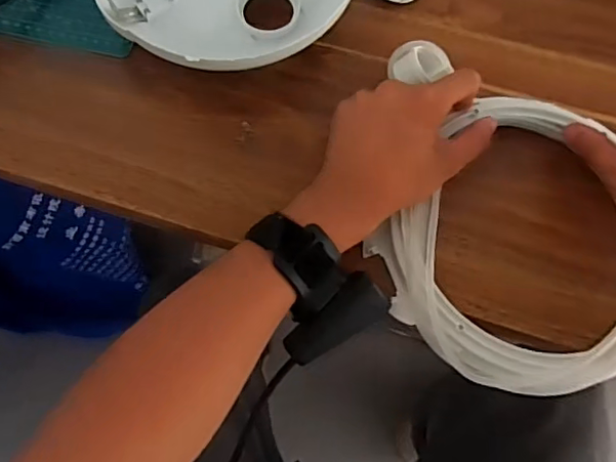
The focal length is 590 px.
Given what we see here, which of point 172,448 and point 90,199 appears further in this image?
point 90,199

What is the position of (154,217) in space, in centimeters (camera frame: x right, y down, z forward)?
(-11.2, -1.1, 42.1)

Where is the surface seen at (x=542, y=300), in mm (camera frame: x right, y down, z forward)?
(154, 43, 428)

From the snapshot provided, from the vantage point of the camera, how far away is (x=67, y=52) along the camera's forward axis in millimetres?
448

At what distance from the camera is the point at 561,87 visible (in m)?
0.481

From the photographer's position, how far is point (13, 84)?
1.447 ft

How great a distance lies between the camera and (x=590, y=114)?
46.4cm

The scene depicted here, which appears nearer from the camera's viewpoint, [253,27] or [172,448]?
[172,448]

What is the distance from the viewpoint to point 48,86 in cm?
44.3

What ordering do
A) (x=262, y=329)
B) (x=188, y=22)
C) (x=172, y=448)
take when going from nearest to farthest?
1. (x=172, y=448)
2. (x=262, y=329)
3. (x=188, y=22)

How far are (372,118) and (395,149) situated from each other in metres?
0.026

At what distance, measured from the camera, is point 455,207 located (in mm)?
441

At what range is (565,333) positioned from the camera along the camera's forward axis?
1.373ft

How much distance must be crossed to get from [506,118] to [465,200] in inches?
2.69

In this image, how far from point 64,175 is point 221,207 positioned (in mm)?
121

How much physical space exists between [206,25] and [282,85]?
74 mm

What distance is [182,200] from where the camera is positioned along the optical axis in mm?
428

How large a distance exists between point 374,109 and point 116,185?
19.6cm

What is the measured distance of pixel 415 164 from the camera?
15.41 inches

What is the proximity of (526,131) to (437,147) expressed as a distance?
9.0 centimetres

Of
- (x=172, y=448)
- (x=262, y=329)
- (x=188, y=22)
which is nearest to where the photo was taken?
(x=172, y=448)

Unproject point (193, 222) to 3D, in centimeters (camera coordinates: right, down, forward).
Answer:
(-8.4, -0.7, 42.4)
